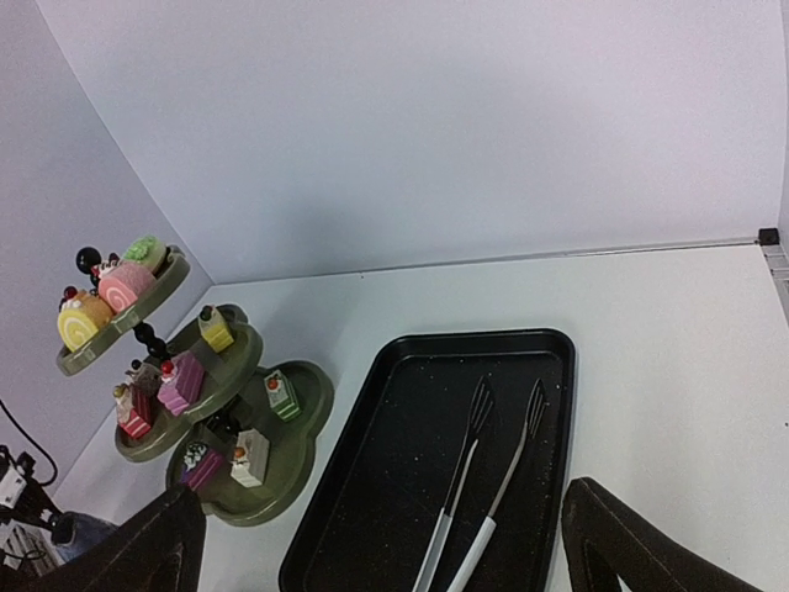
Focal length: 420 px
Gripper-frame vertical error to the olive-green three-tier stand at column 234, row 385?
down by 16.5 centimeters
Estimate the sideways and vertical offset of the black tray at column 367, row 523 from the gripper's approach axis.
left by 1.5 centimeters; down by 27.9 centimeters
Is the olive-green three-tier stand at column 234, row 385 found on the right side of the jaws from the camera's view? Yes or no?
no
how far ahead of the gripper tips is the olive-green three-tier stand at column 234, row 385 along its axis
25.6 centimeters
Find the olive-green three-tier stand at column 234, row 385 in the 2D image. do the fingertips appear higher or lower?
lower
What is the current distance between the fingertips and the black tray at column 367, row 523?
33.2 centimeters
